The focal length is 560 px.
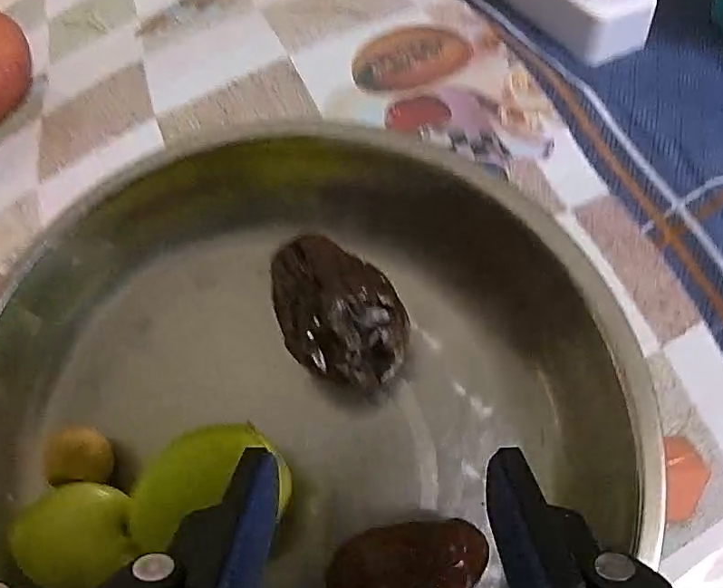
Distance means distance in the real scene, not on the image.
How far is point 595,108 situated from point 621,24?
5.4 cm

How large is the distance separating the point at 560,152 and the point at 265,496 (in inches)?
6.58

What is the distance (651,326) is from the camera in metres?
0.169

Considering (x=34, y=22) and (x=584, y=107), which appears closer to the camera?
(x=584, y=107)

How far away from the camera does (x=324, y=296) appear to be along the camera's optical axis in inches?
6.22

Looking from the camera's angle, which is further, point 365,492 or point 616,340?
point 365,492

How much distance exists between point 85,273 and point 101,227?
18 millimetres

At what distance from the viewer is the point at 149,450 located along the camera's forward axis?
6.95 inches

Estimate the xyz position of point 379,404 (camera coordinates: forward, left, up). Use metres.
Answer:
(0.174, -0.006, -0.035)

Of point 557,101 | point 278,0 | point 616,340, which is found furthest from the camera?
point 278,0

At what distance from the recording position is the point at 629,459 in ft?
0.420

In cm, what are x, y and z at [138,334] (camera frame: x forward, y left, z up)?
(19.5, 8.3, -1.4)

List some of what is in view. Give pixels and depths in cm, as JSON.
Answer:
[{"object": "brown fruit", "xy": [406, 579], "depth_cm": 12.4}, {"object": "bowl", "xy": [563, 278], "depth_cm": 15.1}, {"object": "bench", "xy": [91, 61], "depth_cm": 27.8}]

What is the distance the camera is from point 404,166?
17.6cm

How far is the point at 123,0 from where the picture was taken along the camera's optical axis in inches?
11.96

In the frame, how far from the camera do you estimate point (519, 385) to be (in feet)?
0.542

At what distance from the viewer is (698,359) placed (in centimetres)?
16.1

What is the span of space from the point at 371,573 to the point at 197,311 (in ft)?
0.368
